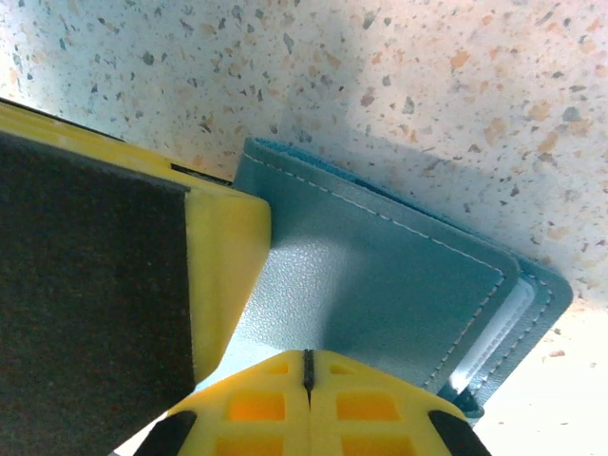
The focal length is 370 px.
Depth ordering question: the spot at pixel [580, 21] in front of the spot at pixel [394, 370] relative to the camera?
A: No
B: Yes
=> B
Given 4 cm, is the card holder seen at [380, 286] nearer the camera than that?
A: No
B: Yes
=> A
Kindly provide the distance between the spot at pixel [580, 21] and the card holder seen at [380, 286].
A: 4.5 cm
B: 6.6 cm
C: 3.1 cm
=> B
Checking: how far is the spot at pixel [392, 357] from the spot at pixel [477, 380]?
=> 2.2 cm
Tell me the distance between the camera and the spot at pixel [392, 357].
A: 9.2 cm
B: 14.2 cm
=> A
How far apart, point to point, are the spot at pixel [592, 223] and the spot at pixel [394, 370]?
A: 0.7 cm
B: 1.3 cm
C: 2.8 cm
D: 5.7 cm
=> D
Quick one: depth of the spot at pixel [592, 223]?
A: 4.0 cm
B: 8.3 cm
C: 17.0 cm
=> B
